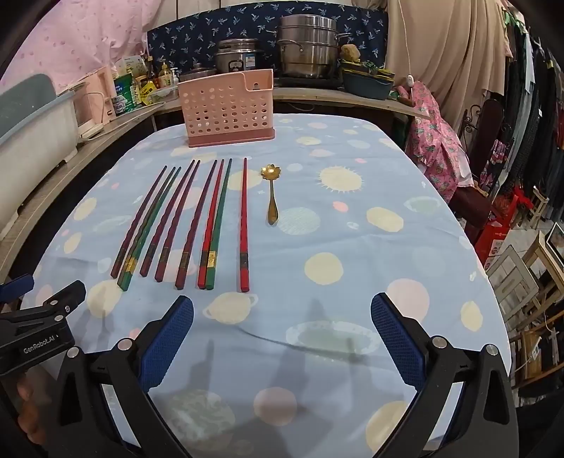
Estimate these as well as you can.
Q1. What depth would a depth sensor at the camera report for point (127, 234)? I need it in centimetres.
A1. ~23.0 centimeters.

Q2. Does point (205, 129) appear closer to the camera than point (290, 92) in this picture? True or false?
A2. True.

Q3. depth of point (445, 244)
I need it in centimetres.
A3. ~20.9 centimeters.

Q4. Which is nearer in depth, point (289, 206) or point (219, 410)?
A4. Point (219, 410).

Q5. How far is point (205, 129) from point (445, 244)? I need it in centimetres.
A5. ~45.0 centimeters.

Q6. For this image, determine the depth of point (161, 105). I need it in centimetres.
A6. ~56.3 centimeters.

